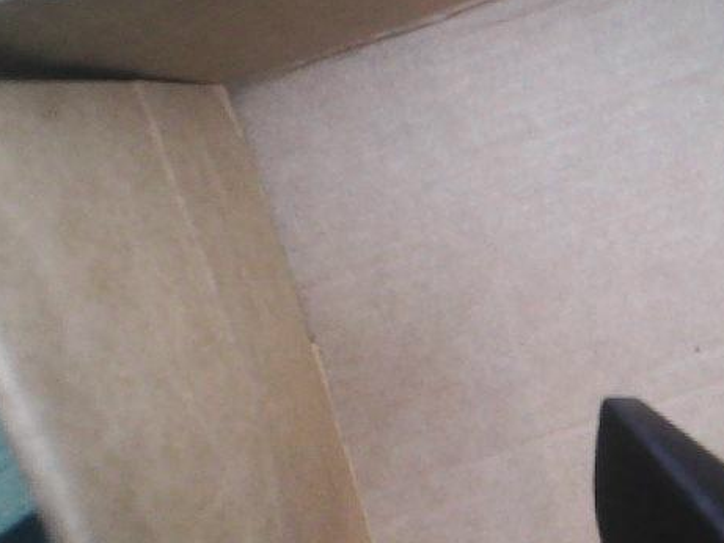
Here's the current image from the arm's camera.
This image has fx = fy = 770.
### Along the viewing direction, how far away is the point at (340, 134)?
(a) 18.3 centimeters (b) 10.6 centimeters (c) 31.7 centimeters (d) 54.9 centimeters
a

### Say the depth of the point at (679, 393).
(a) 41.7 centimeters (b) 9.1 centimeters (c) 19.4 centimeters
c

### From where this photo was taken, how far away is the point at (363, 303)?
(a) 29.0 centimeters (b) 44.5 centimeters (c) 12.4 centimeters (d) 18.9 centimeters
d

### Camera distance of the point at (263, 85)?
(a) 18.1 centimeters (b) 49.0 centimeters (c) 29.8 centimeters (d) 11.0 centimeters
a

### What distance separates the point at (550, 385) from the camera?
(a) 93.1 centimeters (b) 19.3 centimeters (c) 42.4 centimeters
b

